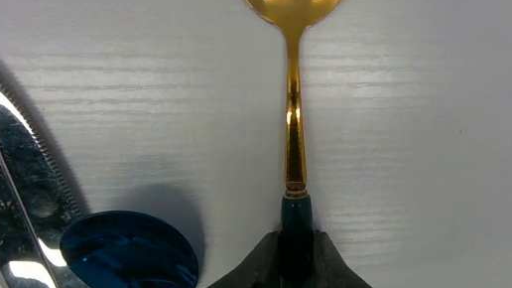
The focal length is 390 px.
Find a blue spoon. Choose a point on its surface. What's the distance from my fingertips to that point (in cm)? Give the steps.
Where the fingertips would meet: at (297, 239), depth ~ 14.9 cm
Blue spoon: at (132, 260), depth ~ 12.9 cm
Ahead = object depth - fingertip depth = 12.9 - 14.9 = -2.0 cm
Right of the fingertips ~ -5.4 cm
Down from the fingertips ~ 0.5 cm
Total distance = sqrt(ahead**2 + right**2 + down**2) = sqrt((-2.0)**2 + (-5.4)**2 + 0.5**2) = 5.8 cm
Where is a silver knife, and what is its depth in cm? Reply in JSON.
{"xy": [22, 166], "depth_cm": 12.7}
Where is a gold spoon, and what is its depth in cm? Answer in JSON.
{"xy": [294, 96], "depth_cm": 13.2}
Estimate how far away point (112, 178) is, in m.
0.138
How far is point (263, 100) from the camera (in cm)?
13.7
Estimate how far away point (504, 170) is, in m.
0.158
